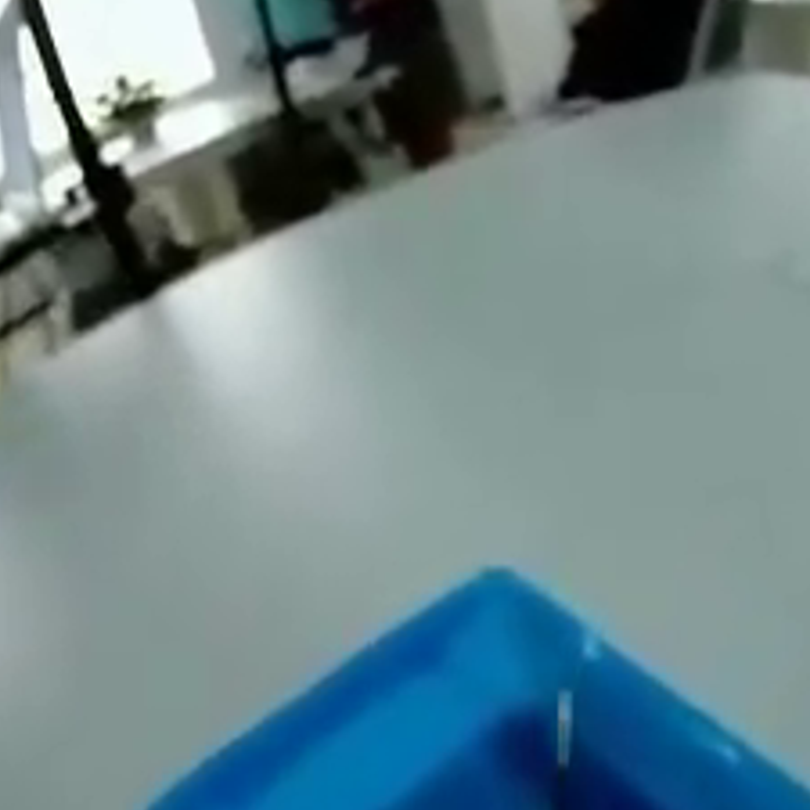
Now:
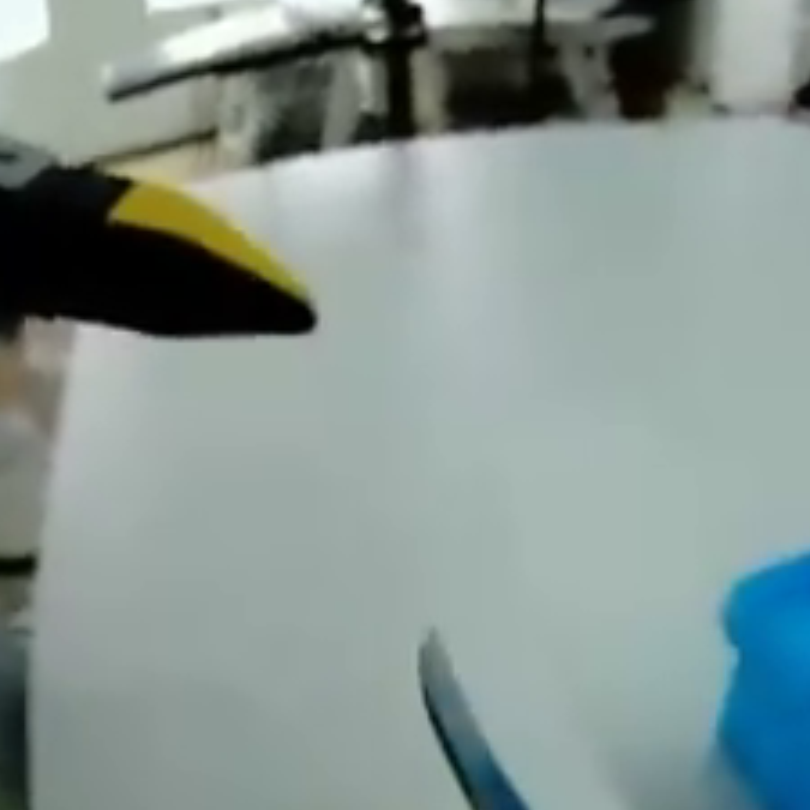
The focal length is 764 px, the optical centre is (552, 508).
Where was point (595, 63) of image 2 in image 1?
[365, 122]
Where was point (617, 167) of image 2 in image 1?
[299, 272]
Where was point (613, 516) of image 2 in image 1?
[200, 700]
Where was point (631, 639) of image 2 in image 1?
out of view
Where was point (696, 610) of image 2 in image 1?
hidden
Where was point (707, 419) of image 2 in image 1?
[299, 561]
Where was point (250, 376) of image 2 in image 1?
out of view
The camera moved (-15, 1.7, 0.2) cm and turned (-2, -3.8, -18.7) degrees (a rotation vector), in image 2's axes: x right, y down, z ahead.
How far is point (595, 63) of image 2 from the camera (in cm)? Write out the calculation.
Match in image 1: (365, 122)
Lens distortion: too large to triangulate
Estimated depth ≈ 203.2 cm
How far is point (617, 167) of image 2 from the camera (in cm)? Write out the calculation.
Match in image 1: (299, 272)
Lens distortion: too large to triangulate
Estimated depth ≈ 59.2 cm
